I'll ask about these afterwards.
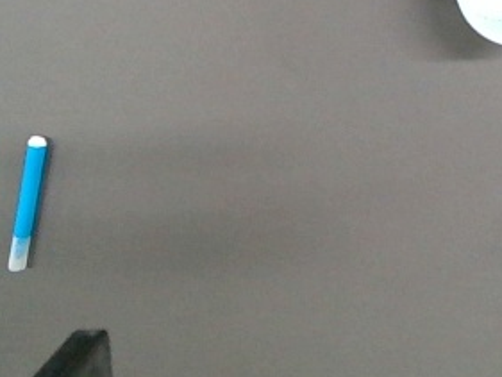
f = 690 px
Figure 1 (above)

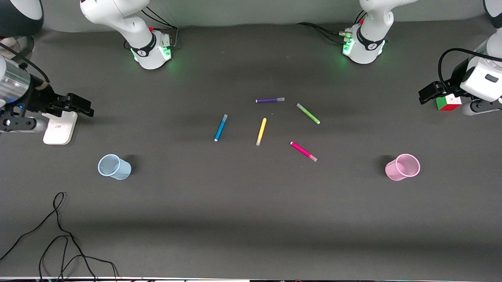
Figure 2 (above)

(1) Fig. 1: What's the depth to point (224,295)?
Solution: Approximately 66.8 cm.
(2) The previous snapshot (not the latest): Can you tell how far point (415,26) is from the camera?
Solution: Approximately 54.9 cm.
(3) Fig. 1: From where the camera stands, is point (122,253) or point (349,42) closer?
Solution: Point (349,42).
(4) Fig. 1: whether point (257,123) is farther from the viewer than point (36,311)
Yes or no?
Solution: No.
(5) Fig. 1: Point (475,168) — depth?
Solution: Approximately 58.3 cm.
